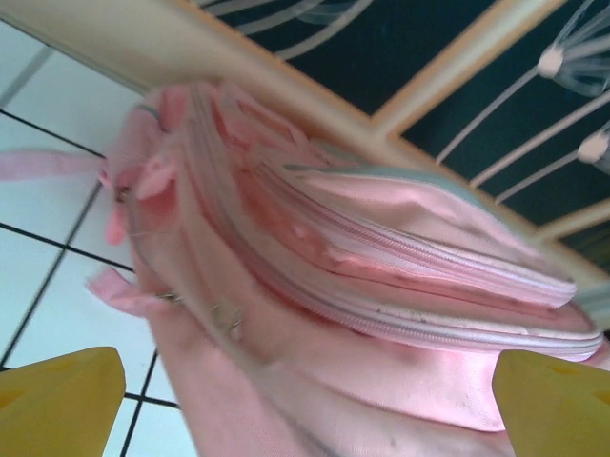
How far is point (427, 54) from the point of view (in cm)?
37.9

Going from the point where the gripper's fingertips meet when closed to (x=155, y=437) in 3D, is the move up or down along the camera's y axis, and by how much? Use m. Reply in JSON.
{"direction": "down", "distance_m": 0.130}

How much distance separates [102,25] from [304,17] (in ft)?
0.678

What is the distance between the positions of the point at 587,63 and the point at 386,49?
19.7 centimetres

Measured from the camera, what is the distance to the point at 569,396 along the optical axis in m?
0.069

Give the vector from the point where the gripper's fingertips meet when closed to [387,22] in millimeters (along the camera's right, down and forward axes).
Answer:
(79, -233, 262)

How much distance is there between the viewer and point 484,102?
1.364 ft

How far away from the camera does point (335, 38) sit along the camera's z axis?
376 mm

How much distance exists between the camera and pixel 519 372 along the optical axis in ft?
0.275

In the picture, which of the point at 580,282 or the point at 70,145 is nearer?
the point at 70,145

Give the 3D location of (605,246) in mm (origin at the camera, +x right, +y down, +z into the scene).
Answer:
(498, 25, 614)

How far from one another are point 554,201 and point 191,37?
52.5 centimetres

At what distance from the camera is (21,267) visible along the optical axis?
0.294m

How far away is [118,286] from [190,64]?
24.7cm

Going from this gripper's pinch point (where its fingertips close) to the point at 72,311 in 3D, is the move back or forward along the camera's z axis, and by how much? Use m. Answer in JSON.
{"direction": "forward", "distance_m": 0.207}

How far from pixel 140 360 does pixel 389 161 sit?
37.6 cm

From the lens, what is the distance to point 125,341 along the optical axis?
313 millimetres

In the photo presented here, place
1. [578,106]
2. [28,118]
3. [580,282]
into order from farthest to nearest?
[580,282] → [578,106] → [28,118]

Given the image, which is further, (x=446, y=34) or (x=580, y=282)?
(x=580, y=282)

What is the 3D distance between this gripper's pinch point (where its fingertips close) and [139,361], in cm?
27.0

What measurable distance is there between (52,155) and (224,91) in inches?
6.85

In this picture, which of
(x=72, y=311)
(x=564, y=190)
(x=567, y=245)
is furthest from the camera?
(x=567, y=245)

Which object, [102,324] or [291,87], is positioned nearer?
[102,324]

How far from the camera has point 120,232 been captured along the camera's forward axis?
0.342 metres

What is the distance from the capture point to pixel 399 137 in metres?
0.471

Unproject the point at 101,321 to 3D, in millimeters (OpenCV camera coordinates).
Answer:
(-167, 75, 310)

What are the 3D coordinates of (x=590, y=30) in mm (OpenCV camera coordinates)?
(263, -183, 343)
